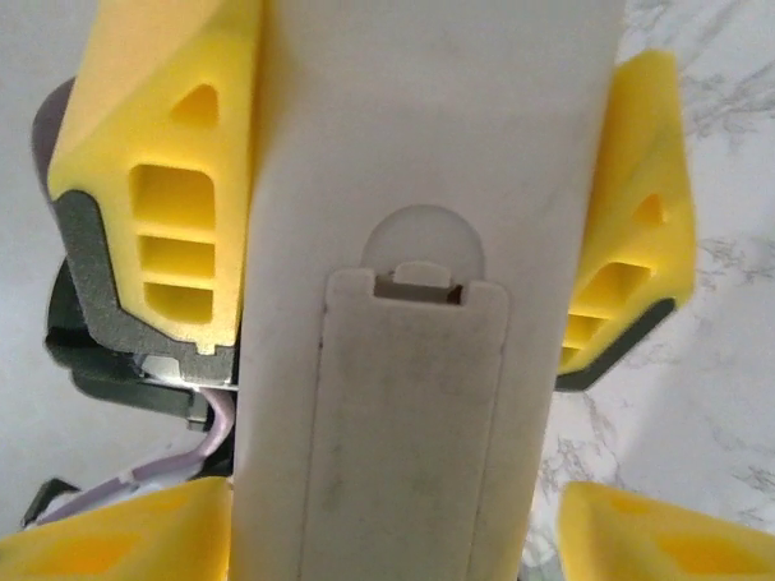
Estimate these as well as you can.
> In 3D, how far are the fingertips from the battery cover at [407, 434] (inches)?
1.2
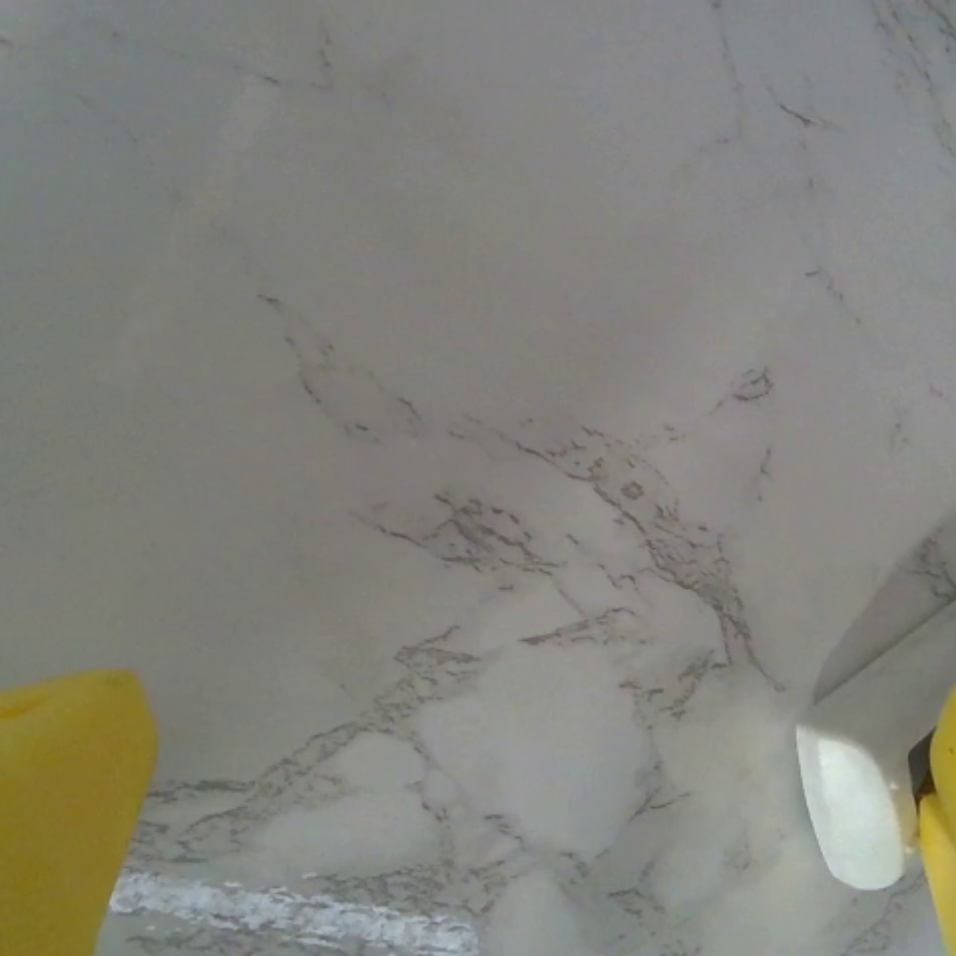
> In 3D, how far are the fingertips from the remote at [851, 807] (inches)?
5.3
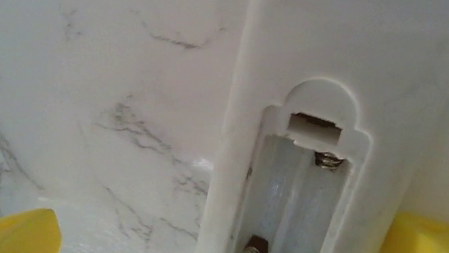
> In 3D, how far are the fingertips from the remote control at [347, 25] (inches)?
2.5
